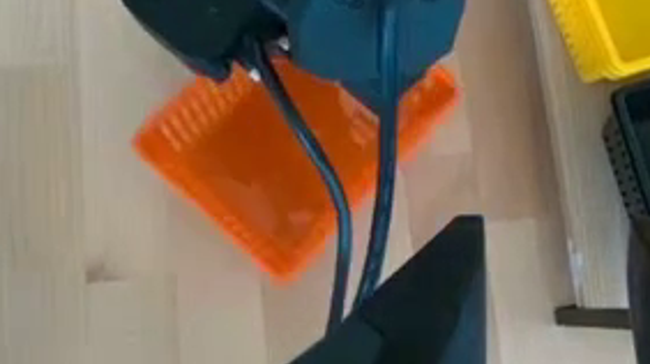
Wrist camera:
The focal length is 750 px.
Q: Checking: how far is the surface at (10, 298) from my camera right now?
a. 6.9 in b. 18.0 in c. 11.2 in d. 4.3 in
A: b
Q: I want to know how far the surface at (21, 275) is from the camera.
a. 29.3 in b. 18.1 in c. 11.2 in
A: b
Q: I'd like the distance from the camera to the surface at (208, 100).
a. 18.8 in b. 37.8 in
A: a
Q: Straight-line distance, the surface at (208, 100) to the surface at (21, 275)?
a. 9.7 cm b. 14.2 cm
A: b
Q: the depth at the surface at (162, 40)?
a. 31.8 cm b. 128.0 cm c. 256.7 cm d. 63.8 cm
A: a
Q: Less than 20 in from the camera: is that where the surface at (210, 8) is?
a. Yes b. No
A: a
